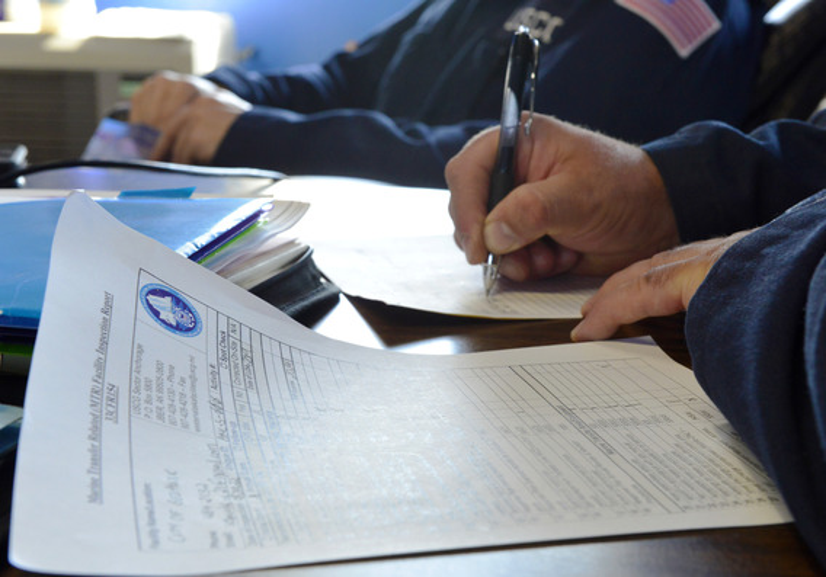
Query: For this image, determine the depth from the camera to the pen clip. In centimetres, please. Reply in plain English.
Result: Around 61.4 cm.
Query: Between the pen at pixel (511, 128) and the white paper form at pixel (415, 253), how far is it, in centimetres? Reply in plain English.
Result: About 8.8 cm.
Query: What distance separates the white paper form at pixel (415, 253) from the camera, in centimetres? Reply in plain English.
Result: Depth: 64.4 cm.
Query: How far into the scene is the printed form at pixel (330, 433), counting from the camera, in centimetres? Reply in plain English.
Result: I'd say 41.9 cm.
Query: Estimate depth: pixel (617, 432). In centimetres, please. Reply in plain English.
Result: 43.2 cm.
